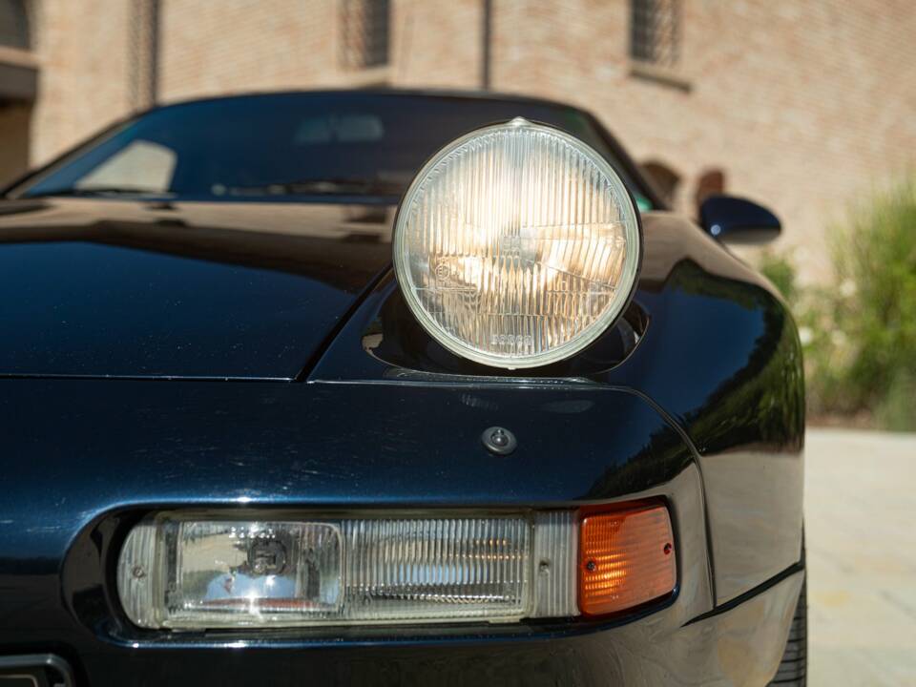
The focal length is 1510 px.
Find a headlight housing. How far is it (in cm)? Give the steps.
Location: (516, 246)
Edge pixels: (404, 294), (629, 197)
Apparent span = sqrt((629 - 404)**2 + (294 - 197)**2) = 245 px
Physical span ~ 18.2 cm
Depth = focal length * physical span / apparent span = 1510 * 18.2 / 245 = 112.2 cm
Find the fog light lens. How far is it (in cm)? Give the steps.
Location: (323, 571)
Edge pixels: (117, 573), (530, 568)
Apparent span = sqrt((530 - 117)**2 + (573 - 568)**2) = 413 px
Physical span ~ 27.8 cm
Depth = focal length * physical span / apparent span = 1510 * 27.8 / 413 = 101.6 cm
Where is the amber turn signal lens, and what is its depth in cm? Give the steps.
Location: (625, 559)
Edge pixels: (586, 614), (663, 506)
Apparent span = sqrt((663 - 586)**2 + (614 - 506)**2) = 133 px
Physical span ~ 9.2 cm
Depth = focal length * physical span / apparent span = 1510 * 9.2 / 133 = 104.5 cm
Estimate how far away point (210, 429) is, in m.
1.03
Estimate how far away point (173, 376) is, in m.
1.08
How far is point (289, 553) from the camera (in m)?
1.02
